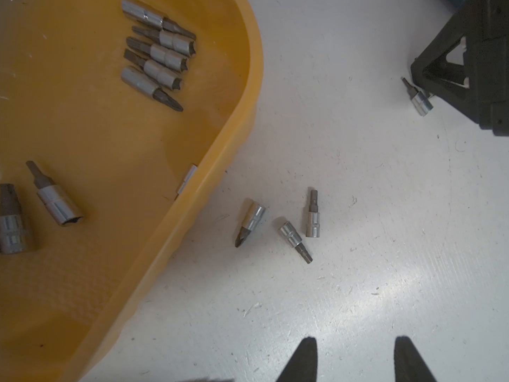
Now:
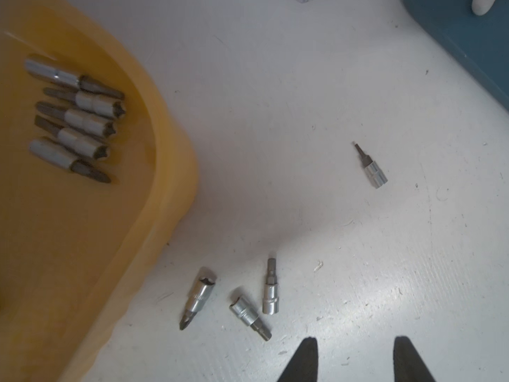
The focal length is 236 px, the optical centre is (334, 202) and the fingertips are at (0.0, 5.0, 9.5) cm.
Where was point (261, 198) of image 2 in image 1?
[305, 137]
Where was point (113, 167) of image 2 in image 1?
[182, 100]
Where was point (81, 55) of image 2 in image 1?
out of view
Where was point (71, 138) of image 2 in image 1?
[154, 69]
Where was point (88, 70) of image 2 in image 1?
[168, 13]
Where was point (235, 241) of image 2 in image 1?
[283, 174]
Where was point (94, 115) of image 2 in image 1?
[173, 51]
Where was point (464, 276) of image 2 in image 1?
[479, 222]
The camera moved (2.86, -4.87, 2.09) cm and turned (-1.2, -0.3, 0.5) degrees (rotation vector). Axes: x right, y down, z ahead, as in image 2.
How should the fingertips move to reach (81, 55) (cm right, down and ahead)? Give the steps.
In image 1: out of view, so can't triangulate
Depth by eye ~ 12.9 cm
Right of the camera ~ -13.9 cm
Down from the camera ~ -7.5 cm
From the fingertips = (right, down, depth) - fingertips = (-13.9, -7.5, 12.9) - (0.0, 5.0, 9.5) = (-13.9, -12.5, 3.4) cm
Is that point where the fingertips would close? no
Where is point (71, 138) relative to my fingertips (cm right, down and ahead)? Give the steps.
In image 1: (154, 69)
Lens distortion: small
With the camera's turn undone = (154, 69) rotated by (1.2, 0.3, -0.5) degrees = (153, 65)
Shift in x = 153 - 71 = 82 px
Pixels from centre = 153 - 334 = -181 px
Depth = (focal length * move right - pixels from centre * move ahead) / shift = (236 * 2.86 - (-181) * 2.09) / 82 = (674.96 - (-378.29)) / 82 = 1053.25 / 82 = 12.8 cm
Right of the camera ~ -14.4 cm
Down from the camera ~ -3.3 cm
From the fingertips = (right, down, depth) - fingertips = (-14.4, -3.3, 12.8) - (0.0, 5.0, 9.5) = (-14.4, -8.3, 3.3) cm
Is that point where the fingertips would close? no
